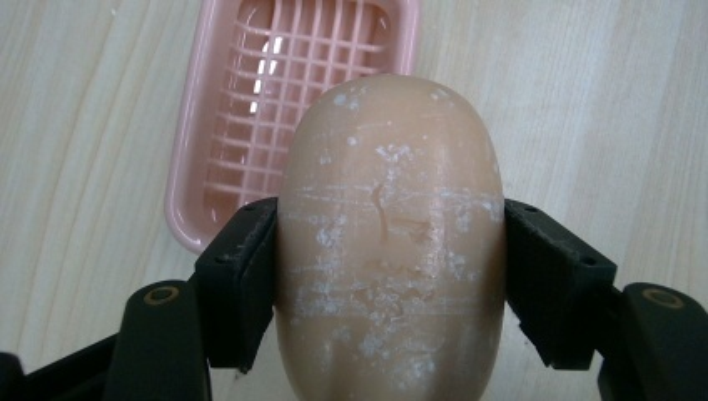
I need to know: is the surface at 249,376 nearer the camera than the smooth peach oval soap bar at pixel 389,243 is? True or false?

False

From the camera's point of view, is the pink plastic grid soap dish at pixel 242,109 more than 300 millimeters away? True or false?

False

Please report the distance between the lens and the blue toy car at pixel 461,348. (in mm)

I can't see the blue toy car here.

